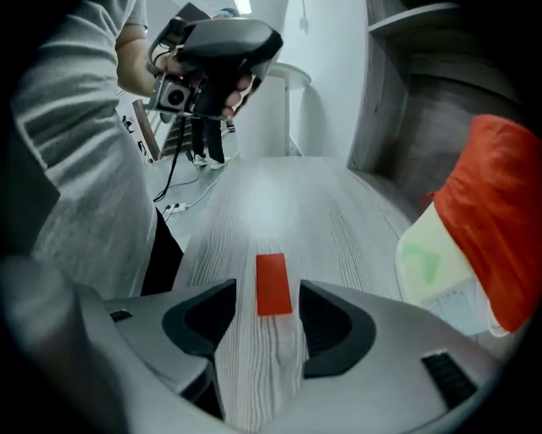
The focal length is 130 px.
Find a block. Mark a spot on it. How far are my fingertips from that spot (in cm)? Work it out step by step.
Where the fingertips would meet: at (261, 275), depth: about 10.7 cm
Block: at (273, 280), depth: about 11.6 cm
Ahead = object depth - fingertip depth = 11.6 - 10.7 = 0.9 cm
Right of the fingertips: about 1.0 cm
Down from the fingertips: about 1.0 cm
Distance = sqrt(ahead^2 + right^2 + down^2) = sqrt(0.9^2 + 1.0^2 + 1.0^2) = 1.7 cm
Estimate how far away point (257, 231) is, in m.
0.17
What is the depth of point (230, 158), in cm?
145.7
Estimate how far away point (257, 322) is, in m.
0.10
